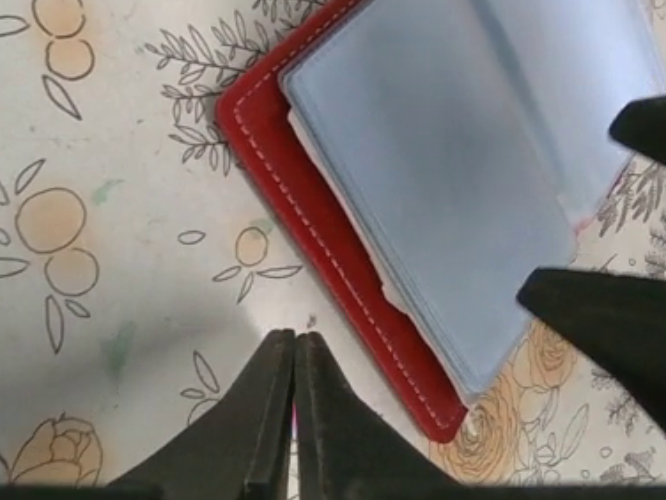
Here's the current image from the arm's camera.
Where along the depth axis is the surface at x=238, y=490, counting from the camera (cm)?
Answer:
The surface at x=238, y=490 is at a depth of 7.3 cm.
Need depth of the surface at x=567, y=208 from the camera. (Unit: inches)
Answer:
The range from the camera to the surface at x=567, y=208 is 8.9 in.
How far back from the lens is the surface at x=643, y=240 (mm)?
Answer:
The estimated depth of the surface at x=643, y=240 from the camera is 268 mm.
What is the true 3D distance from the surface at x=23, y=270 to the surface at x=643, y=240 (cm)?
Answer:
The segment joining the surface at x=23, y=270 and the surface at x=643, y=240 has a length of 21.3 cm.
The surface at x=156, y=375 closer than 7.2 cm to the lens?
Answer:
Nope.
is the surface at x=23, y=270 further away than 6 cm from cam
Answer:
Yep.
